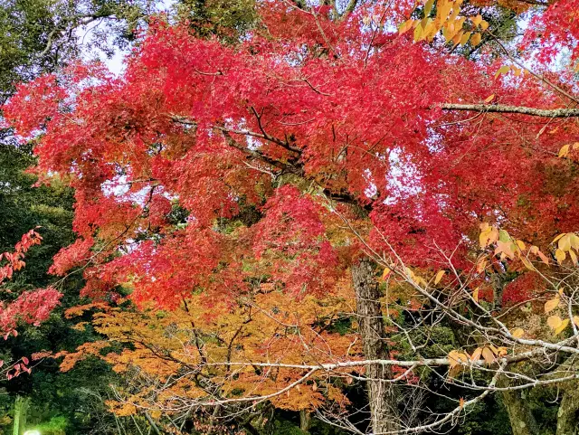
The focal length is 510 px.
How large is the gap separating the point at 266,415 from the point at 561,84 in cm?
1019

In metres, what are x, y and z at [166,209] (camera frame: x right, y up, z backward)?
(-2.38, 0.16, -9.73)

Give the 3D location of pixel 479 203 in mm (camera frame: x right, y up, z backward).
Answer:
(2856, 204, -7586)

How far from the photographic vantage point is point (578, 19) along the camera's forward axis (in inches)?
188

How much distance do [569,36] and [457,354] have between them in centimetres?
438

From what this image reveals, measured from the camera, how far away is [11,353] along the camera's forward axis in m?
13.8

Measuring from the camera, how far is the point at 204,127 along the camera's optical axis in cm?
731

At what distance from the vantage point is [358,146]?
249 inches

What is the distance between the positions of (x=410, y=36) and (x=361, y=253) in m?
4.00

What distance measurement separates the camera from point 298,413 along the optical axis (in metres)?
17.8

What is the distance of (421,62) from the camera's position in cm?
672

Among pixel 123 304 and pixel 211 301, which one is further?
pixel 123 304

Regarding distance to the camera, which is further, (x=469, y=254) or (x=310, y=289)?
(x=469, y=254)

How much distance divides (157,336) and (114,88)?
209 inches

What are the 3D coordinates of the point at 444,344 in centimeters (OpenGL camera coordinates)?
(503, -411, -1641)

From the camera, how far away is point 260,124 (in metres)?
6.36

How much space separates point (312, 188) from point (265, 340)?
3195mm

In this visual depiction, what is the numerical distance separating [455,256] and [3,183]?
1221 cm

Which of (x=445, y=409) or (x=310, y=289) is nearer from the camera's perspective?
(x=310, y=289)

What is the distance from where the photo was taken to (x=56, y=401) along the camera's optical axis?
51.6 feet

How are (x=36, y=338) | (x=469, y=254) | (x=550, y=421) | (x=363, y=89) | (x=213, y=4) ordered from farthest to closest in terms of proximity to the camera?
(x=550, y=421) → (x=36, y=338) → (x=213, y=4) → (x=469, y=254) → (x=363, y=89)

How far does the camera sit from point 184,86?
7.25 metres

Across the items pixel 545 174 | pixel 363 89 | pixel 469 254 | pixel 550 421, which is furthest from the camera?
pixel 550 421
